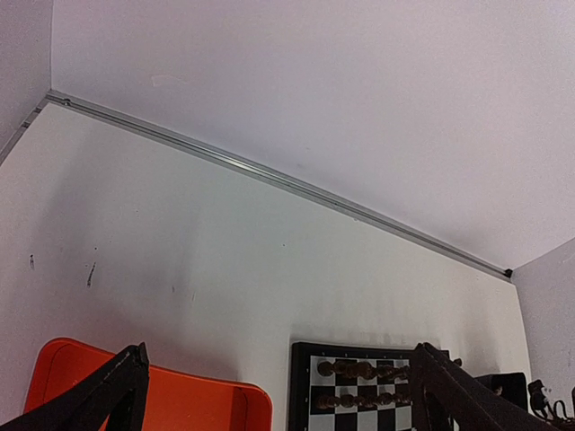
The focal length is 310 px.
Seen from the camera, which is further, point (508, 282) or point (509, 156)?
point (508, 282)

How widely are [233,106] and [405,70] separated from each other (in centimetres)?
21.3

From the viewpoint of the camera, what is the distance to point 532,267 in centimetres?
66.6

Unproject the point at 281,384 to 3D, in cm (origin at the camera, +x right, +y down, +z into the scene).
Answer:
(0.3, 17.9, 28.0)

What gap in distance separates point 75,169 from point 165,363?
227mm

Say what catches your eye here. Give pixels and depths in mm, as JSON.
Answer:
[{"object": "metal rail", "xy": [269, 175], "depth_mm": 438}]

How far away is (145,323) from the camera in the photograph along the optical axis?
0.251 m

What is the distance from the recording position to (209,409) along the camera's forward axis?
23.3 centimetres

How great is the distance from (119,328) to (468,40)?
46.1cm

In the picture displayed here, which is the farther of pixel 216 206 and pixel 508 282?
pixel 508 282

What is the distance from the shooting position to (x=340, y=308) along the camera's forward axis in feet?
1.198

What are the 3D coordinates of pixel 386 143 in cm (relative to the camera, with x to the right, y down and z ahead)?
(14.8, -9.3, 39.7)

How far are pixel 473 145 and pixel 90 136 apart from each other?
516mm

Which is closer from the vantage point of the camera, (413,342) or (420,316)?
(413,342)

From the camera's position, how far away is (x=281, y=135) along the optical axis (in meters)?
0.398

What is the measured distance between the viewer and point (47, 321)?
20.4 cm

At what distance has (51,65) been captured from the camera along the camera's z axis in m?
0.300

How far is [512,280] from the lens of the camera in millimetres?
710
